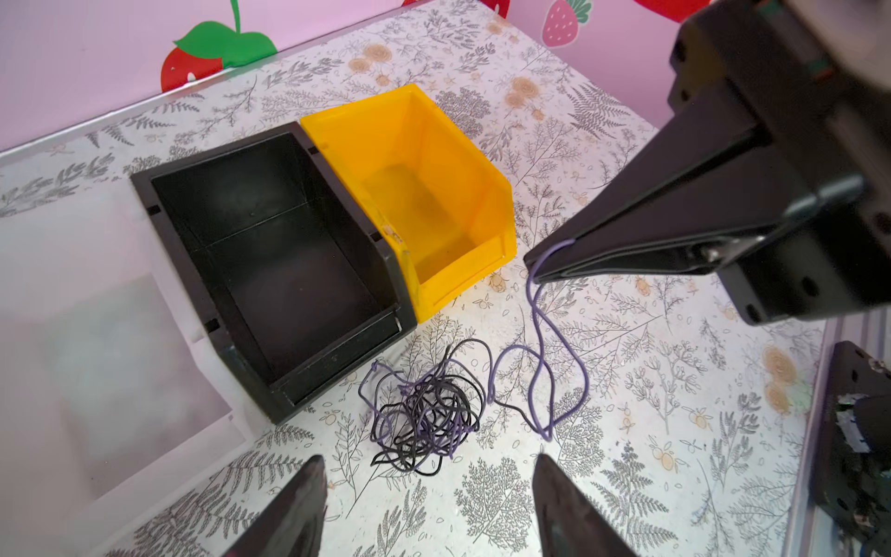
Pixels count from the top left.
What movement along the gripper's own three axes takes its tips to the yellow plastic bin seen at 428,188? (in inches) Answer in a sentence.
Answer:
The move is 0.3 in to the left, 1.0 in up and 11.3 in forward.
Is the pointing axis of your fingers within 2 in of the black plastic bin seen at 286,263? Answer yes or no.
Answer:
No
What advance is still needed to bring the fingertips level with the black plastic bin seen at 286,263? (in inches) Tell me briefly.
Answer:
7.7 in ahead.
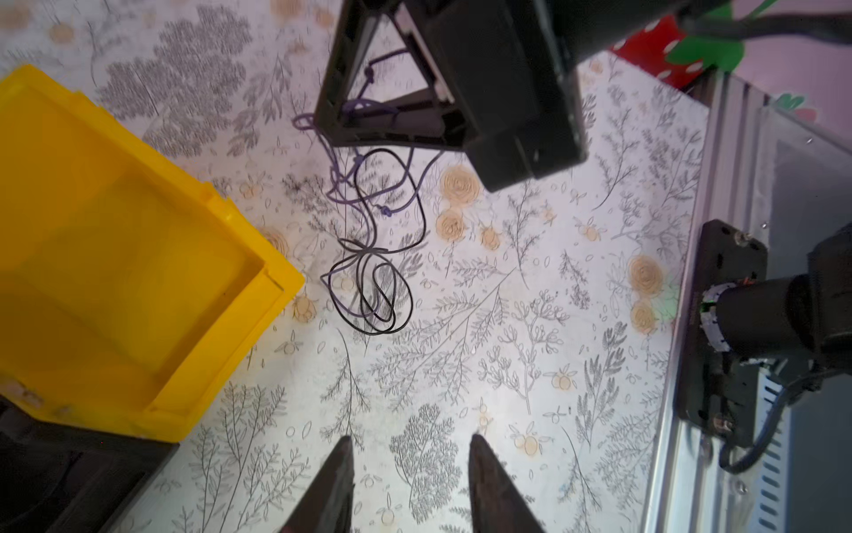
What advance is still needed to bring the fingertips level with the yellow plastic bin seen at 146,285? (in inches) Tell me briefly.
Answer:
5.0 in ahead.
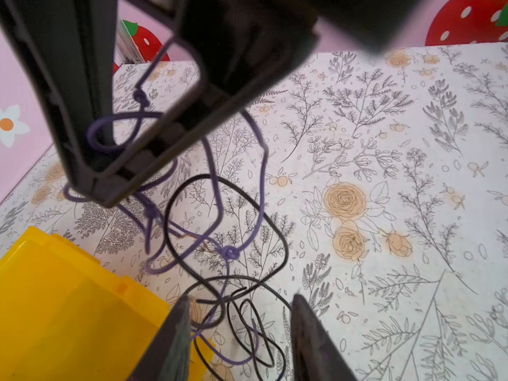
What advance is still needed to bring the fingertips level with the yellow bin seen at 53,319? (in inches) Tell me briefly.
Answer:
3.6 in ahead.
